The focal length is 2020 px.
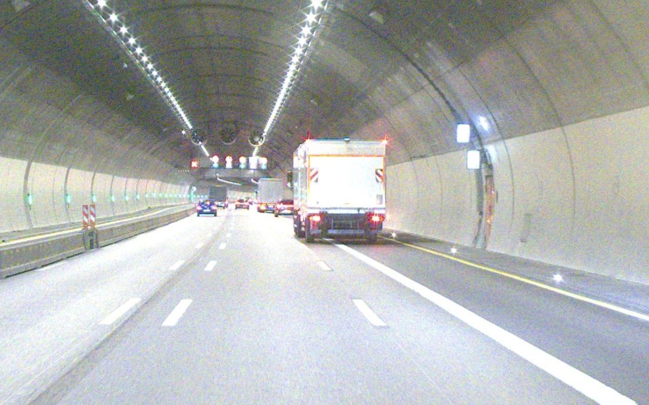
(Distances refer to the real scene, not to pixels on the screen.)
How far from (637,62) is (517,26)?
8.57 metres

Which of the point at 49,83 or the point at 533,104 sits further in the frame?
the point at 49,83

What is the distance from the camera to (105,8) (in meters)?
63.6

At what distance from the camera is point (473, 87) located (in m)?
56.4

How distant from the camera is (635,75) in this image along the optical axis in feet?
114

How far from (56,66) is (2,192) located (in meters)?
6.68

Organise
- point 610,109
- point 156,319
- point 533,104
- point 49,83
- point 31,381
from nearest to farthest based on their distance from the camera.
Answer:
point 31,381
point 156,319
point 610,109
point 533,104
point 49,83

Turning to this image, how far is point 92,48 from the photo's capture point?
72.6m

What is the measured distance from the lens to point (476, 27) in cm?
4738

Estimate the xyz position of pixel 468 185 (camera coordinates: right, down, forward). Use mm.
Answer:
(4990, -582, 70022)

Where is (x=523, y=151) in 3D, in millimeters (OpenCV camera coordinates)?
(5247, -1340, 53341)

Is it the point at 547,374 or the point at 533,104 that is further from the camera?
the point at 533,104

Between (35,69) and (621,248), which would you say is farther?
(35,69)

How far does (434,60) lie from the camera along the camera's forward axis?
58667mm

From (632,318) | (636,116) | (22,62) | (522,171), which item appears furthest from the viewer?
(22,62)

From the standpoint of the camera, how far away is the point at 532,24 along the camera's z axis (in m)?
40.5

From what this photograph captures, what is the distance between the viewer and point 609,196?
40.6 metres

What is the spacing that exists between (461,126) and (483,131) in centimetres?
704

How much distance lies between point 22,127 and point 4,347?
56.8 m

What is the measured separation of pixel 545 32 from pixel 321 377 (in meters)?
23.9

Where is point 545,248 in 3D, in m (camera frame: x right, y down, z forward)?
(5.36, 1.10, 48.99)

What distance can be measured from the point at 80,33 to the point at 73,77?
11335mm

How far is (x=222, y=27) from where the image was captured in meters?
78.6
